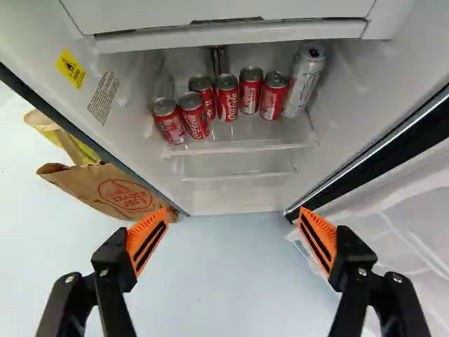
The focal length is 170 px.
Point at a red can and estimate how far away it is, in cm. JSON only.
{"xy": [191, 102], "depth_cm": 34.8}
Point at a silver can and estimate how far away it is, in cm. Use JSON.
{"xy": [309, 60], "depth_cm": 32.2}
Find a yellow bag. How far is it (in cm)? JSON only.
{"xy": [80, 152], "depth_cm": 75.4}
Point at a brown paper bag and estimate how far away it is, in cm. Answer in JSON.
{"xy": [100, 185], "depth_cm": 55.3}
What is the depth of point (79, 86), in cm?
19.1
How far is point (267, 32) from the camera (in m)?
0.200
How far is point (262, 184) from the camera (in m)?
0.694
